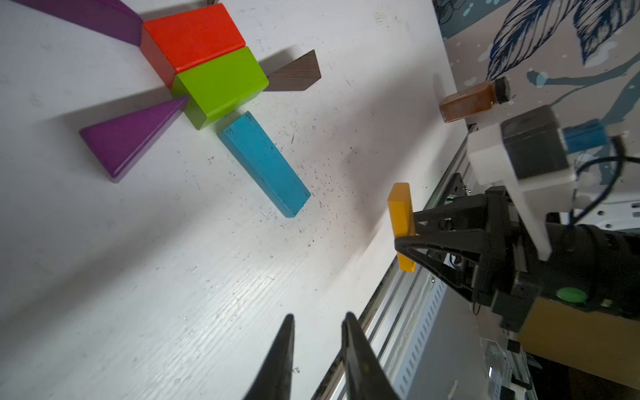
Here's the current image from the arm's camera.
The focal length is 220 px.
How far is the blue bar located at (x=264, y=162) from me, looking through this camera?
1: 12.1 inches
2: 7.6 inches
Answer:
2
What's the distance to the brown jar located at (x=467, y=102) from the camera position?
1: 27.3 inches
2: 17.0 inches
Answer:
2
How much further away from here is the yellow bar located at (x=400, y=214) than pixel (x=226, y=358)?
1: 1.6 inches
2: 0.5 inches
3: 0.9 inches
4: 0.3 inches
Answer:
1
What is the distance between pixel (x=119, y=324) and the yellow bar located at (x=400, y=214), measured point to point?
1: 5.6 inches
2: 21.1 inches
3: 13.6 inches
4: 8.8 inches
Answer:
4
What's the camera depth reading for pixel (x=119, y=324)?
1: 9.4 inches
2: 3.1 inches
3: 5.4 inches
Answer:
3
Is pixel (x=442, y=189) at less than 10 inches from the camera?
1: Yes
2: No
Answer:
2
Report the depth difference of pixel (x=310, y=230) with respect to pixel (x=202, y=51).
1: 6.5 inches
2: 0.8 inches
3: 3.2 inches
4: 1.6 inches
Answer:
3
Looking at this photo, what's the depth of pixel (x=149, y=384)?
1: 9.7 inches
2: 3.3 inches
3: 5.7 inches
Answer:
3
